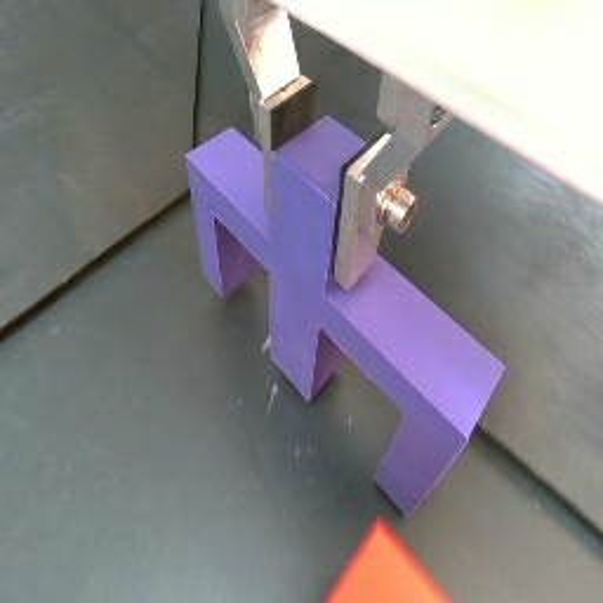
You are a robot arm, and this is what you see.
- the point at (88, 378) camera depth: 21 cm.
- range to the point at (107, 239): 26 cm.
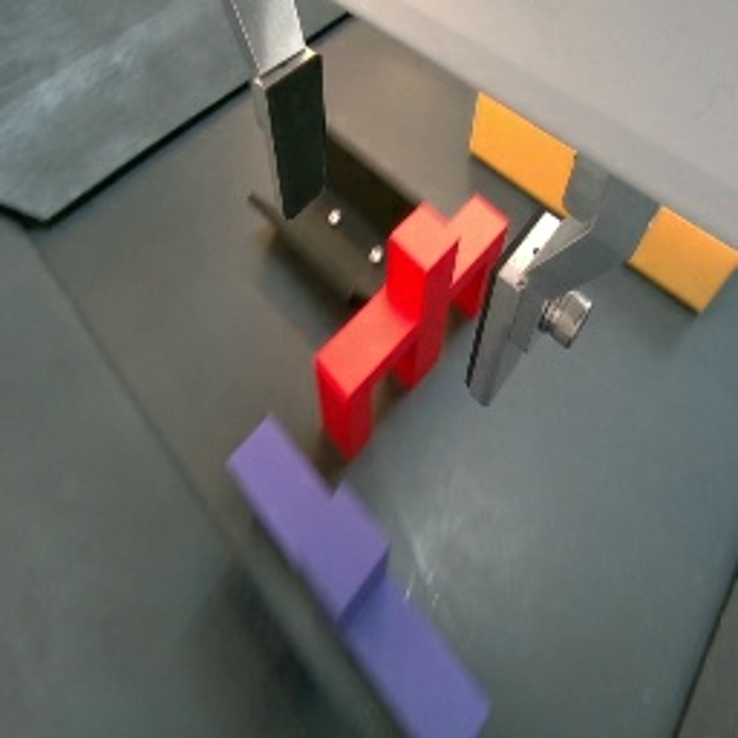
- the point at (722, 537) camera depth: 29 cm.
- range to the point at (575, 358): 35 cm.
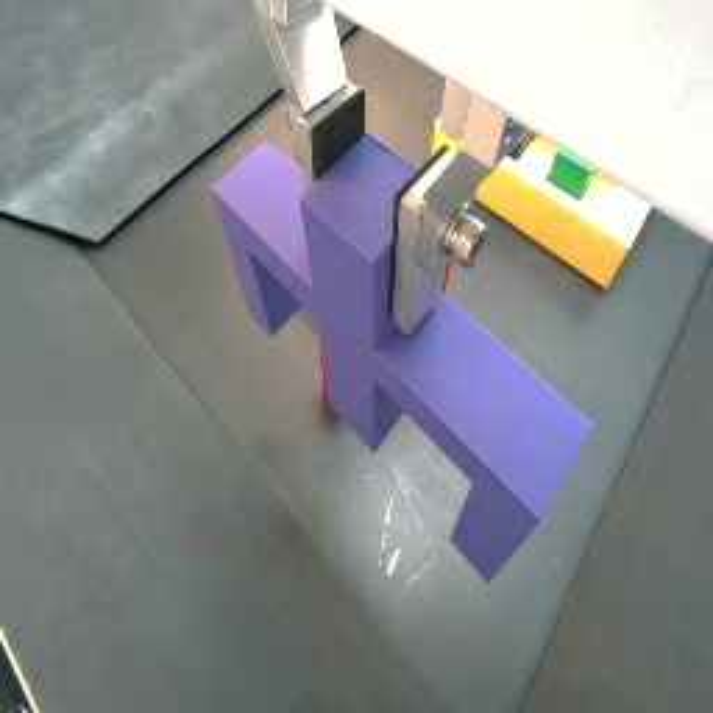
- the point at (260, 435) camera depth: 41 cm.
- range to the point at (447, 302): 15 cm.
